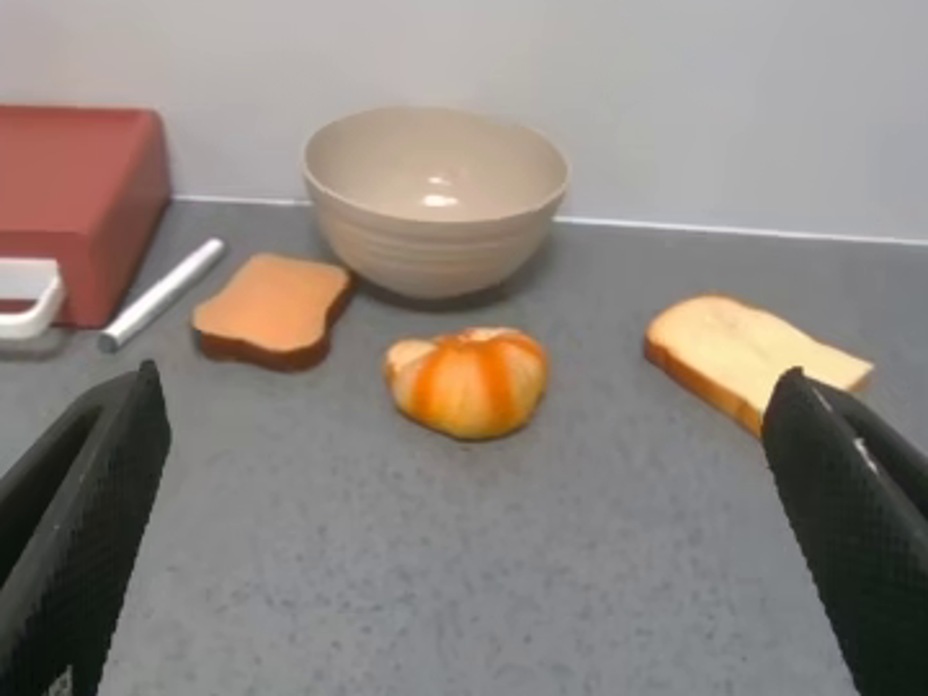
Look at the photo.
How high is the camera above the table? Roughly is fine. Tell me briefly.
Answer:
The camera is 356 millimeters above the table.
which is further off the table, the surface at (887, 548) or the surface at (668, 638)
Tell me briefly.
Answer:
The one that's higher is the surface at (887, 548).
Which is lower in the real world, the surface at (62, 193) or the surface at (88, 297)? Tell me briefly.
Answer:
The one that's lower is the surface at (88, 297).
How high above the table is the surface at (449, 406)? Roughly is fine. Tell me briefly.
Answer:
The surface at (449, 406) is 27 millimeters above the table.
